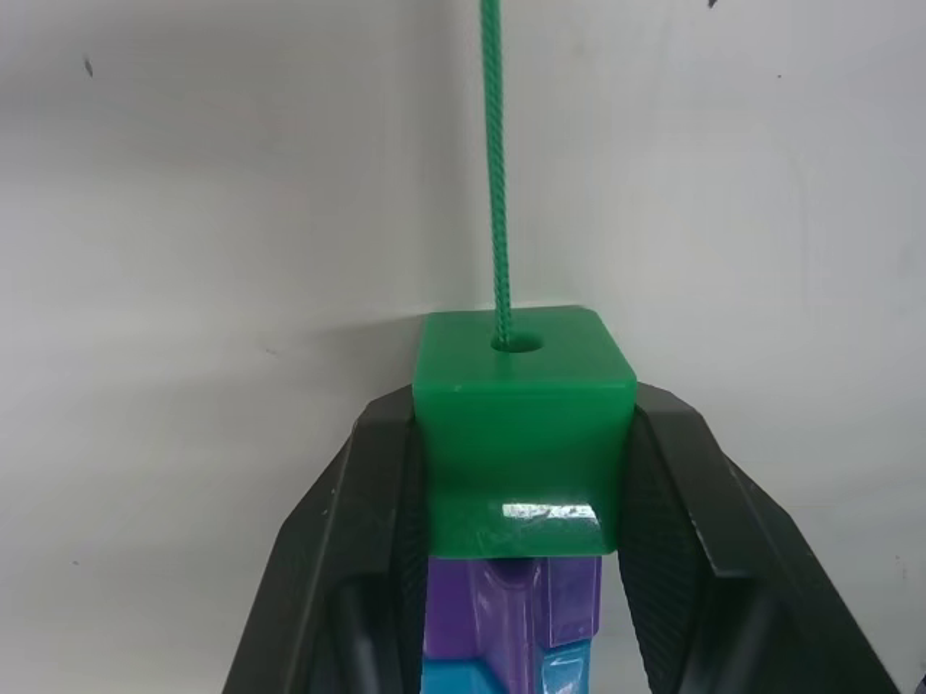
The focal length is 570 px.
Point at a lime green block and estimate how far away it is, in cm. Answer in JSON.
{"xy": [525, 427], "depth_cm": 7.6}
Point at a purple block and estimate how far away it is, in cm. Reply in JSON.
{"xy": [497, 610], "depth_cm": 9.8}
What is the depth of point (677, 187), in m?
0.089
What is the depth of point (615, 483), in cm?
8.0
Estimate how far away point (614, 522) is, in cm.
8.2
